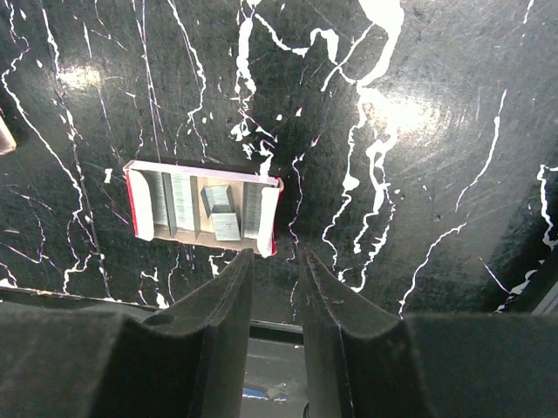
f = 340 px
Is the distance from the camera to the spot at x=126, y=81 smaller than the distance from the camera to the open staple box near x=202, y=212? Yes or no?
yes

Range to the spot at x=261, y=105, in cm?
13.9 cm

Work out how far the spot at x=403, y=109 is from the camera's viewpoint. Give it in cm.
13.5 cm

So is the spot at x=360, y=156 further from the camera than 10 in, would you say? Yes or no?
no

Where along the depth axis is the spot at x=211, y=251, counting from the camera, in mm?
184 mm

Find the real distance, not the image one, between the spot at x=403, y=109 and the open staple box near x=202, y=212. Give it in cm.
10.2 cm

